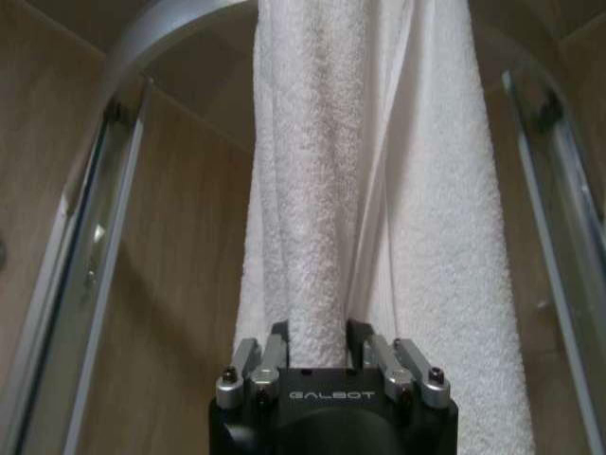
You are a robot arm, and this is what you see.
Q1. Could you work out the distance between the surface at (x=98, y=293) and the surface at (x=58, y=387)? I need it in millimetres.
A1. around 82 mm

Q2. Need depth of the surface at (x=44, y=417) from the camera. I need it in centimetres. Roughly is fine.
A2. around 32 cm

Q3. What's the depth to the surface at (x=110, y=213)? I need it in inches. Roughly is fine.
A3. around 16 in

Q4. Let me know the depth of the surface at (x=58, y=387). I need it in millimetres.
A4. around 337 mm

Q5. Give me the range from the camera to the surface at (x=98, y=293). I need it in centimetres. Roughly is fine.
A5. around 37 cm

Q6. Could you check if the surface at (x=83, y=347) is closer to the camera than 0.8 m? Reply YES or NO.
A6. YES

